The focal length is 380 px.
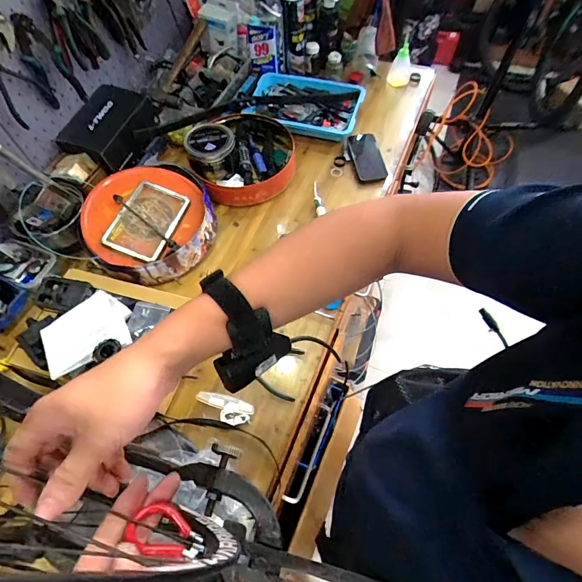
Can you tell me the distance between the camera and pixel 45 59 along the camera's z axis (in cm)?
80.1

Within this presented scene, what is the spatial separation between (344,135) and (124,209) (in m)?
0.643

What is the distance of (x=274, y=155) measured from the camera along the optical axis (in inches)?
41.45

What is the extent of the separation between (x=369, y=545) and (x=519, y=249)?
0.295 meters

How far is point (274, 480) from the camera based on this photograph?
662 mm

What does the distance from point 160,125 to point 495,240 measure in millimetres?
978

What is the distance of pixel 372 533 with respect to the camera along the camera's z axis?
35.7 cm

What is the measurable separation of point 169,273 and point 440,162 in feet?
6.853

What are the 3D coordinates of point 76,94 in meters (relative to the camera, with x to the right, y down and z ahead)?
(-0.501, -0.459, 0.887)

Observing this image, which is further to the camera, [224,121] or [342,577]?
[224,121]

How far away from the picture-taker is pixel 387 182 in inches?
40.41

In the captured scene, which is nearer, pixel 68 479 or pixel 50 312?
pixel 68 479

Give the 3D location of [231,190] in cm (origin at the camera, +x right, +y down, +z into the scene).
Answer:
(-14.8, -24.7, 93.6)

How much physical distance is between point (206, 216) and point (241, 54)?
0.640 meters

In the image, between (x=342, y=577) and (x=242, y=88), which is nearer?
(x=342, y=577)

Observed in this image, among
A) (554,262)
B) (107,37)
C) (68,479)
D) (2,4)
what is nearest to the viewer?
(68,479)

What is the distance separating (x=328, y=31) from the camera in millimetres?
1263

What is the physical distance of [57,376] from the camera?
0.669 meters

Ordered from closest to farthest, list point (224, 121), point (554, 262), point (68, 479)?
point (68, 479) → point (554, 262) → point (224, 121)

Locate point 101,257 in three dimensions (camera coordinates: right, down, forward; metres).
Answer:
(-0.402, -0.072, 0.807)

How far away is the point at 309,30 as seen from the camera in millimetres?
1206

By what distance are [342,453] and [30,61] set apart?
1122 mm

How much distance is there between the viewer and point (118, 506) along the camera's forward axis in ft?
0.869
